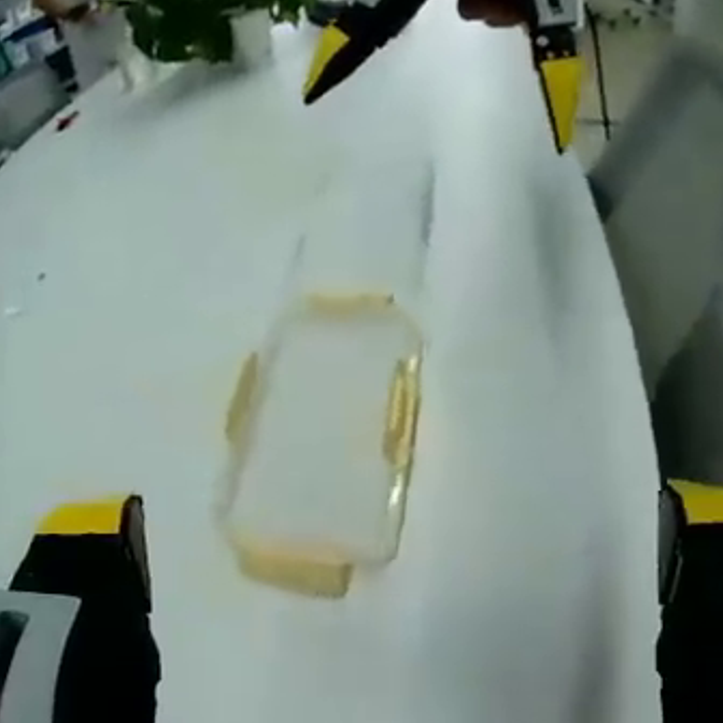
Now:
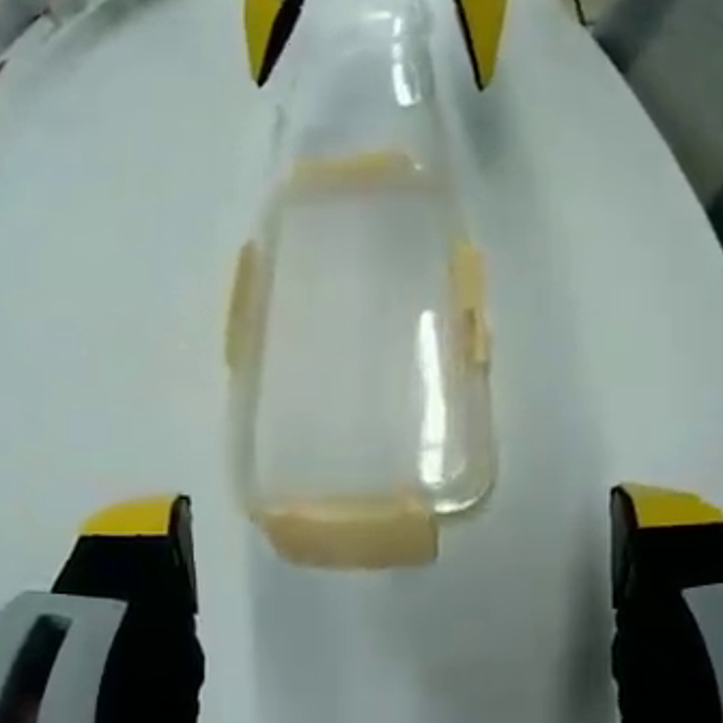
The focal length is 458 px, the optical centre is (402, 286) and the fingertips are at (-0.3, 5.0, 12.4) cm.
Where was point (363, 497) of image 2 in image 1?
[306, 545]
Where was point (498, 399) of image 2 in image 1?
[413, 492]
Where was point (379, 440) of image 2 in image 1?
[324, 507]
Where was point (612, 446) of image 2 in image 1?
[514, 539]
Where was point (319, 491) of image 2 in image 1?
[277, 537]
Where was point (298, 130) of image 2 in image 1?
[313, 256]
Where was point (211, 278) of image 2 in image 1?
[224, 365]
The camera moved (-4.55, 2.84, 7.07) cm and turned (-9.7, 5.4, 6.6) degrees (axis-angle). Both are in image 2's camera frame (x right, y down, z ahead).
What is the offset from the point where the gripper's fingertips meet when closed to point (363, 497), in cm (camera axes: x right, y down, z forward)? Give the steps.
Match in image 1: (306, 545)
Lens distortion: too large to triangulate
Estimated depth: about 16.5 cm
Right of the camera: about -1.5 cm
Down from the camera: about 8.2 cm
Offset = (right, down, depth) - fingertips = (-1.5, 8.2, 16.5) - (-0.3, 5.0, 12.4) = (-1.2, 3.2, 4.1) cm
Is that point where the fingertips would close? no
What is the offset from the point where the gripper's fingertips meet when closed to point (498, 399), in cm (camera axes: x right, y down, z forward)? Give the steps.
Match in image 1: (413, 492)
Lens distortion: significant, but it mostly cancels in the depth
Corrected for the turn = (413, 492) rotated by (9.7, -5.4, -6.6) degrees = (388, 405)
Shift in x = 388 - 498 = -110 px
Pixels from centre = 388 - 402 = -14 px
Depth = (focal length * move right - pixels from centre * move ahead) / shift = (458 * (-4.55) - (-14) * 7.07) / (-110) = (-2083.9 - (-98.98)) / (-110) = -1984.92 / (-110) = 18.0 cm
Right of the camera: about 3.9 cm
Down from the camera: about 4.6 cm
Offset = (right, down, depth) - fingertips = (3.9, 4.6, 18.0) - (-0.3, 5.0, 12.4) = (4.2, -0.4, 5.6) cm
Is that point where the fingertips would close? no
